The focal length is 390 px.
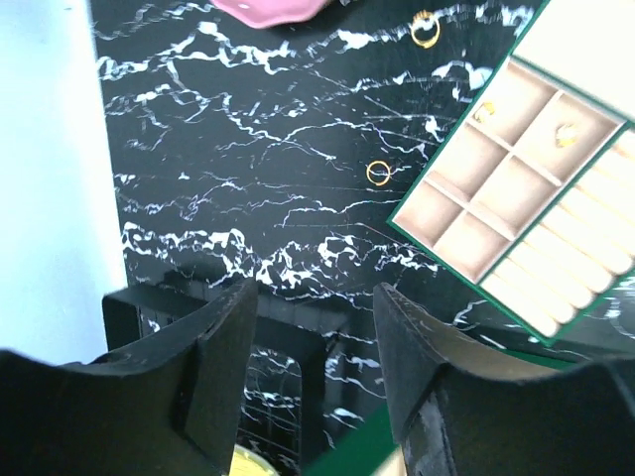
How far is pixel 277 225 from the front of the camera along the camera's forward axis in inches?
15.95

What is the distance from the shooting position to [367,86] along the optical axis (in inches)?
12.94

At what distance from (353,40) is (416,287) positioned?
221mm

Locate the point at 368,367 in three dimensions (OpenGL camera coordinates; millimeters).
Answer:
(50, -128, -393)

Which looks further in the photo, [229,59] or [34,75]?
[34,75]

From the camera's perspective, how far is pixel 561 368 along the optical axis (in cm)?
29.9

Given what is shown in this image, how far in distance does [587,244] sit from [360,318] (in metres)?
0.202

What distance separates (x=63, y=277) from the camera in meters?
0.496

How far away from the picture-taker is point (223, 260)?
1.480ft

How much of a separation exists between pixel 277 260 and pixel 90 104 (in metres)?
0.326

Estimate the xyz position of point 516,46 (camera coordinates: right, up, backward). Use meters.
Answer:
(0.135, 0.134, -0.261)

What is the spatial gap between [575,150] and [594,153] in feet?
0.053

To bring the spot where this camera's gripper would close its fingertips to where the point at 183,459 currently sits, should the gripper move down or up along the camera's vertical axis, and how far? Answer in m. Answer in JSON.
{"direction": "down", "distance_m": 0.024}

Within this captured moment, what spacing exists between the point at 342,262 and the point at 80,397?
1.107 feet

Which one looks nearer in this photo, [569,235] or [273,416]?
[569,235]

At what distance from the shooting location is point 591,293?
0.890ft

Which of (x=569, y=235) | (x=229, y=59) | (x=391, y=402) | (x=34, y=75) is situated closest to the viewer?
(x=391, y=402)

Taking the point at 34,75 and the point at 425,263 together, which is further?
the point at 34,75

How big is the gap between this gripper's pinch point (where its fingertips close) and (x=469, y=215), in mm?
200

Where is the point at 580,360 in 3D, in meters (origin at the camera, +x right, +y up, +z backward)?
(0.205, -0.093, -0.300)

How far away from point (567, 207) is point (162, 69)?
42.0 cm

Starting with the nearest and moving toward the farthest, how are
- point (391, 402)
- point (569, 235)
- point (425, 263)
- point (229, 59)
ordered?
point (391, 402)
point (569, 235)
point (425, 263)
point (229, 59)

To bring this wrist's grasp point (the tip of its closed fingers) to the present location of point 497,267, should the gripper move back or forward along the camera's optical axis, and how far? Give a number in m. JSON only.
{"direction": "forward", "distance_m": 0.147}

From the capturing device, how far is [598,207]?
25.9cm

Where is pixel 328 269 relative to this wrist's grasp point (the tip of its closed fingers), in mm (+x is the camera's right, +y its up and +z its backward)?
(12, -8, -239)

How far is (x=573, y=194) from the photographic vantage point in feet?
0.874

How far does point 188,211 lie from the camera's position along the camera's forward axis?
459 millimetres
